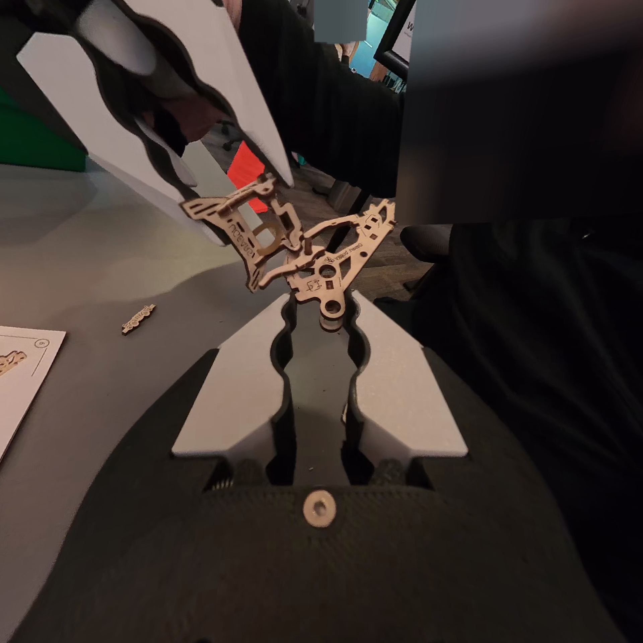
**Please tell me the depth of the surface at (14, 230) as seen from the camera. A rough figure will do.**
0.20 metres

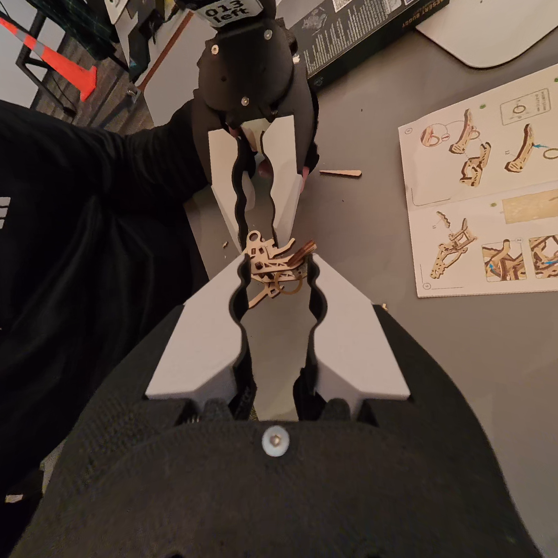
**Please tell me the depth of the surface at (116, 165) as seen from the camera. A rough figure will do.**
0.34 metres

